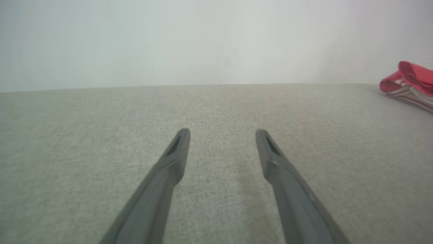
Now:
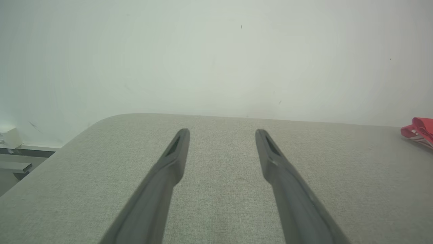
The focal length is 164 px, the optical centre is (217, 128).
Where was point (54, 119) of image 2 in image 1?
out of view
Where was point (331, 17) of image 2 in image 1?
out of view
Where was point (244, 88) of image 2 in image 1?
[172, 42]
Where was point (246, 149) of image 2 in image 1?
[146, 145]
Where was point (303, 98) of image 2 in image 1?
[255, 56]
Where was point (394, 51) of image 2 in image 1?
out of view
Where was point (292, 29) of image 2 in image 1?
out of view
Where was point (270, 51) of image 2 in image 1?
out of view
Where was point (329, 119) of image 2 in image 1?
[287, 82]
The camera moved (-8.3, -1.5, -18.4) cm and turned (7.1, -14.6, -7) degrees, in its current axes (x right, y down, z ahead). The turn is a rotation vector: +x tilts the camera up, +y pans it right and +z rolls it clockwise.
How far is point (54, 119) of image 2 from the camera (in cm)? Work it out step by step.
Match in image 1: out of view, so can't triangulate
Depth by eye ≈ 66.9 cm
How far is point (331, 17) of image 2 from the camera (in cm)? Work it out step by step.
Match in image 1: out of view, so can't triangulate
Depth by eye ≈ 51.8 cm
